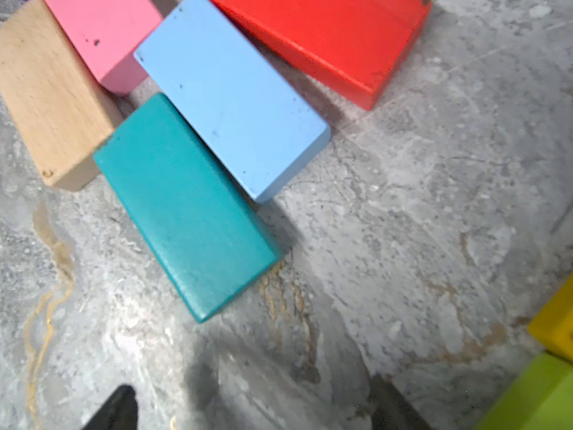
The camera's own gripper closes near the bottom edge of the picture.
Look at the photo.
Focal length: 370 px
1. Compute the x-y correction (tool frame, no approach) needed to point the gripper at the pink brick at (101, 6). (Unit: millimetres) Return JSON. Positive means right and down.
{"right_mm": -52, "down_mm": -85}
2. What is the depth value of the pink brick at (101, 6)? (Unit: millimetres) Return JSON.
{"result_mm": 122}
